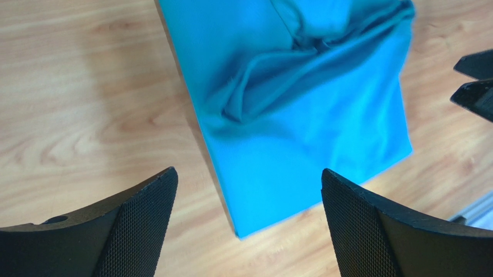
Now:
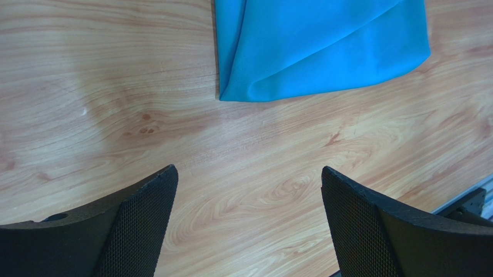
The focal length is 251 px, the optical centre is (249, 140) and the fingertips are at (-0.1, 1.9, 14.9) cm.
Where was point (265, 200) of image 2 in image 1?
[242, 271]
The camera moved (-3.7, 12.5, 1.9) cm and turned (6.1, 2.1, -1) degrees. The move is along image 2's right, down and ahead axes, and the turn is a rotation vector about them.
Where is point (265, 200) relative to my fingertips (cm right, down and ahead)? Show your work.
In image 1: (242, 271)
Lens distortion: small
With the camera's turn undone = (242, 271) rotated by (-6.1, -2.1, 1) degrees = (229, 307)
Shift in y = 307 − 200 = 107 px
Pixels from centre = 307 − 140 = 167 px
Depth = (focal length × move down − pixels from centre × move ahead) / shift = (251 × 12.5 − 167 × 1.9) / 107 = (3137.5 − 317.3) / 107 = 2820.2 / 107 = 26.4 cm
Right of the camera = (x − centre x) × depth / focal length = (265 − 249) × 26.4 / 251 = 1.7 cm
Down from the camera = (y − centre y) × depth / focal length = (200 − 140) × 26.4 / 251 = 6.3 cm
From the fingertips = (right, down, depth) − fingertips = (1.7, 6.3, 26.4) − (-0.1, 1.9, 14.9) = (1.8, 4.4, 11.5) cm
Between the fingers? no
